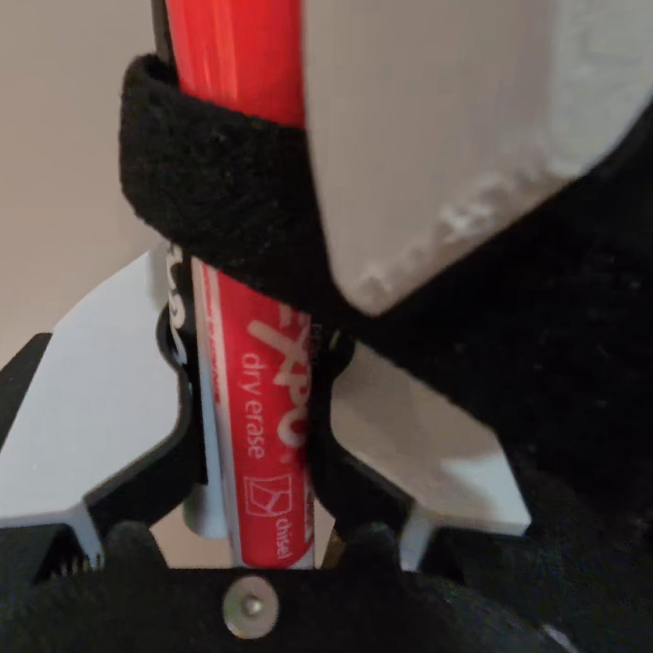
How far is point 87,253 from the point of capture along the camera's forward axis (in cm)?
16.1

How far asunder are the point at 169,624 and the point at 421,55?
0.184 feet

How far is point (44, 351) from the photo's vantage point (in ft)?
0.274

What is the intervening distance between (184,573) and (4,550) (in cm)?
2.4

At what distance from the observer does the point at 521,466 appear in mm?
77

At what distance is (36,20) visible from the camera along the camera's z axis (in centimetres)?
12.9

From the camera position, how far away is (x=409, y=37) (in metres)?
0.027

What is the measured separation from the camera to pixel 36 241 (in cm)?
15.5

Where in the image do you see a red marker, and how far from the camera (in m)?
(260, 411), 0.076 m

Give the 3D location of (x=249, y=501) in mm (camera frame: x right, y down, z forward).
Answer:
(-15, 31, 86)

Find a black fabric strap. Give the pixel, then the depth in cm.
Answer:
(215, 174), 4.6 cm

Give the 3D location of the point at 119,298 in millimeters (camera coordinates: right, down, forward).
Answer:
(-47, -7, 98)

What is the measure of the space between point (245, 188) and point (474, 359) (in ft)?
0.087

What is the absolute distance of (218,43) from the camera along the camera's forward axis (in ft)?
0.163

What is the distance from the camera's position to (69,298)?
166 millimetres
